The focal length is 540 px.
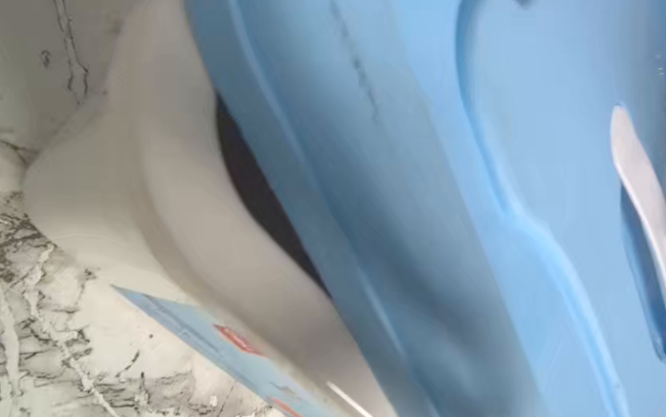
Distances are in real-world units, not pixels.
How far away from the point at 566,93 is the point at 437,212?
6.3cm

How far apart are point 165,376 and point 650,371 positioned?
0.20 meters

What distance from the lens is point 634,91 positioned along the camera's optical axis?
0.603 ft

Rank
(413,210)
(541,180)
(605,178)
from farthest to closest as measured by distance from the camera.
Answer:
(605,178) > (541,180) > (413,210)

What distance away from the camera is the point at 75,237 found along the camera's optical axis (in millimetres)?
201

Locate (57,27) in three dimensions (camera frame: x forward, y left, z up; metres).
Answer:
(0.235, 0.114, 0.071)

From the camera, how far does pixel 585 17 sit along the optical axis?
14.2cm

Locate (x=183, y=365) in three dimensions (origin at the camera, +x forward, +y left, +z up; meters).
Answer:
(0.265, 0.070, -0.070)

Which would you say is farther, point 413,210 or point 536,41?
point 536,41

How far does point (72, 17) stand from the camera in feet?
0.78

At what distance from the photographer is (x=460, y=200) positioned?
91 mm

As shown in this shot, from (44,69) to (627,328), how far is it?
9.38 inches

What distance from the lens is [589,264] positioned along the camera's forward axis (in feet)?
0.43

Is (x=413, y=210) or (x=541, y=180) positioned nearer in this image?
(x=413, y=210)

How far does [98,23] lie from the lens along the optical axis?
247 mm

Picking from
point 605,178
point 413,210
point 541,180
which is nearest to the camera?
point 413,210

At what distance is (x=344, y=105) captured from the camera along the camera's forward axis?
76 millimetres

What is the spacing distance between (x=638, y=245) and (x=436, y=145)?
0.12 m

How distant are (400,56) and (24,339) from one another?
0.668 feet

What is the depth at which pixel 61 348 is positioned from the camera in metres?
0.23

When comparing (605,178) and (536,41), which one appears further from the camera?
(605,178)

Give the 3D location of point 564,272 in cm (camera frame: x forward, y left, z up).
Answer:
(11.9, -5.4, -1.4)

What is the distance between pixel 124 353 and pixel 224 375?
0.05 metres
